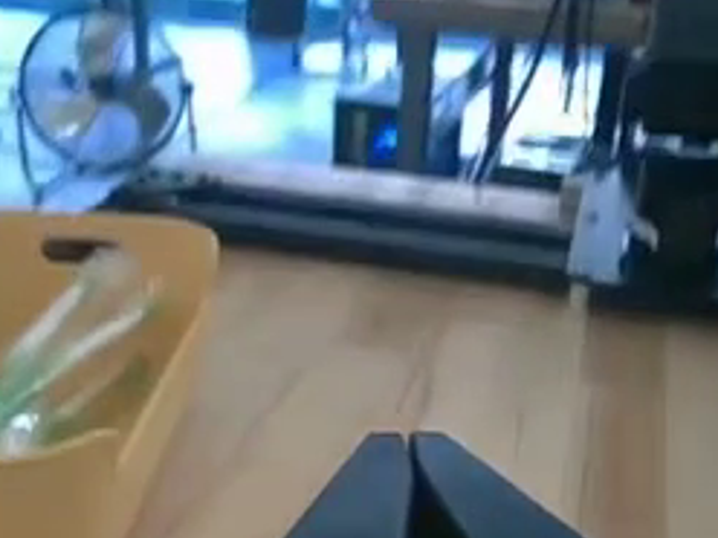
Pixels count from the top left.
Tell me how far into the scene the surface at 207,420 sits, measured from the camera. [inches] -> ~17.1 in.
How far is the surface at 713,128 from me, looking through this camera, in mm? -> ~520 mm.
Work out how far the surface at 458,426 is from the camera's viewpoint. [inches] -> ~17.4 in.
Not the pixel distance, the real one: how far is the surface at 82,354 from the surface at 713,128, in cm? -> ~35.4 cm.
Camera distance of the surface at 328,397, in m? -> ~0.459 m.
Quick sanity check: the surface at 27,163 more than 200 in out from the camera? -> Nope.
